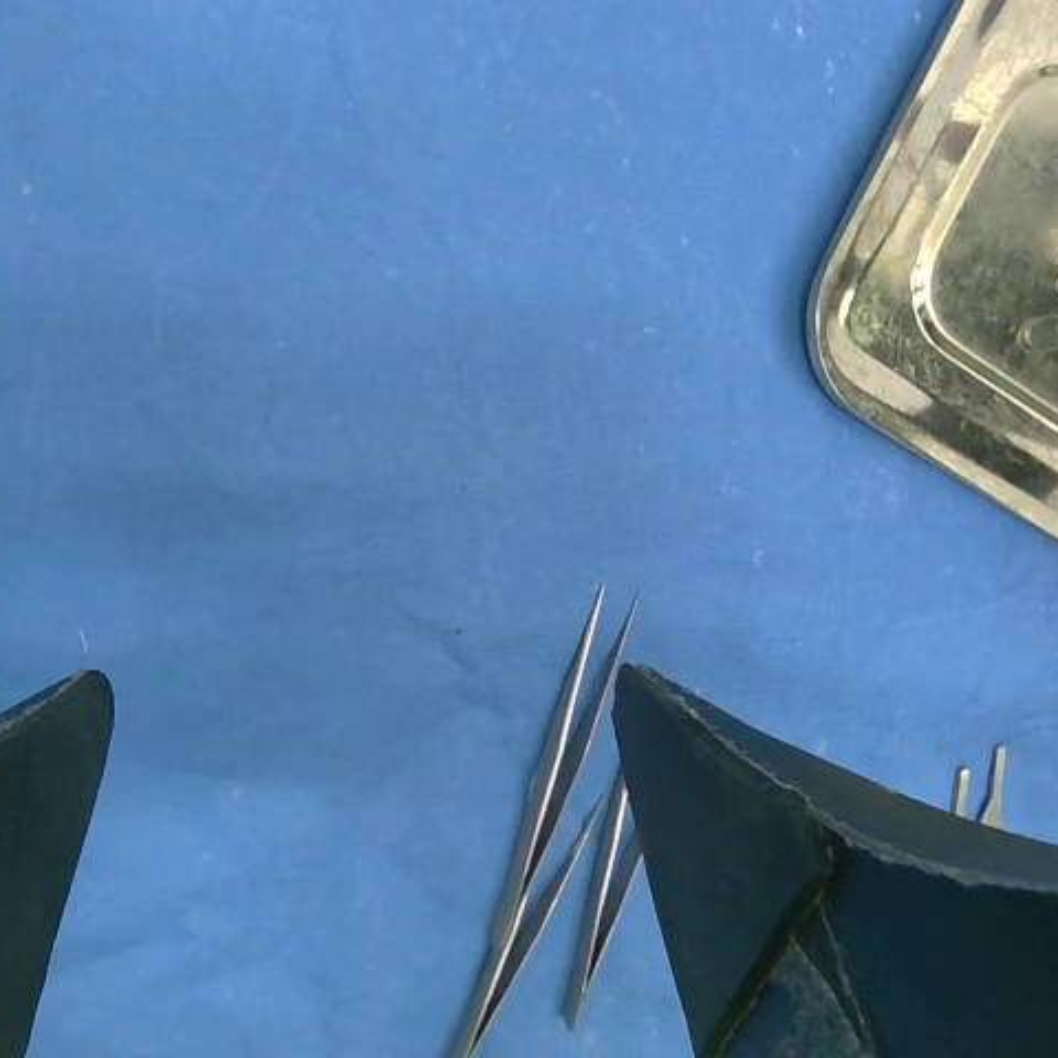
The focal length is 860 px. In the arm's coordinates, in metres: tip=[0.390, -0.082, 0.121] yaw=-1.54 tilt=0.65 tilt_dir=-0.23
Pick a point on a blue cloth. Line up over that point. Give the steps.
Blue cloth: pixel (243, 358)
Where the gripper would land: (309, 550)
Gap right in the picture ~ -0.017 m
Gap up in the picture ~ 0.053 m
Picture right, in the arm's axes = (cos(yaw), sin(yaw)) = (cos(-1.54), sin(-1.54)) = (0.031, -1.000)
Picture up, in the arm's axes = (-sin(yaw), cos(yaw)) = (1.000, 0.031)
Move = gap right * picture right + gap up * picture up = -0.017 * (0.031, -1.000) + 0.053 * (1.000, 0.031) = (0.052, 0.019) m
Goal = tip + move = (0.390, -0.082) + (0.052, 0.019) = (0.442, -0.063) m
Distance to move = sqrt(0.052**2 + 0.019**2) = 0.055 m
Lined up before the move (within 0.02 m)? 0.055 >= 0.02, so no
